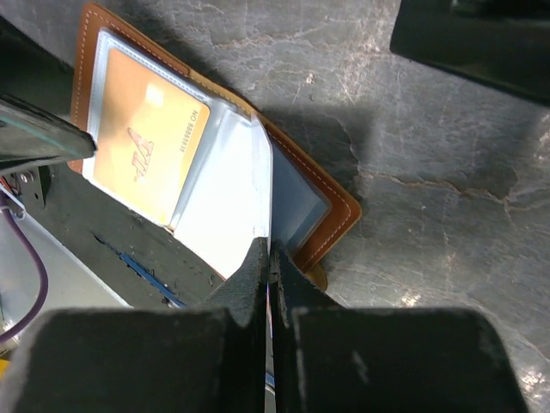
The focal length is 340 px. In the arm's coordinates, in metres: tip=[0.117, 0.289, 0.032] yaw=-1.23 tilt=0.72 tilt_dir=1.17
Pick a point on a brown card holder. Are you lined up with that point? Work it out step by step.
Brown card holder: at (345, 212)
Spot straight below the gripper: (295, 226)
Offset right in the picture ≈ 0.027 m
Offset up in the picture ≈ 0.015 m
Picture right, in the arm's axes = (cos(yaw), sin(yaw)) = (cos(-1.23), sin(-1.23)) = (0.334, -0.942)
Picture up, in the arm's axes = (-sin(yaw), cos(yaw)) = (0.942, 0.334)
Move = offset right × picture right + offset up × picture up = 0.027 × (0.334, -0.942) + 0.015 × (0.942, 0.334) = (0.023, -0.020) m
Goal = tip + move = (0.117, 0.289) + (0.023, -0.020) = (0.140, 0.269) m
Length of the move = √(0.023² + (-0.020)²) = 0.030 m
Lined up (within 0.02 m)? 0.030 ≥ 0.02, so no
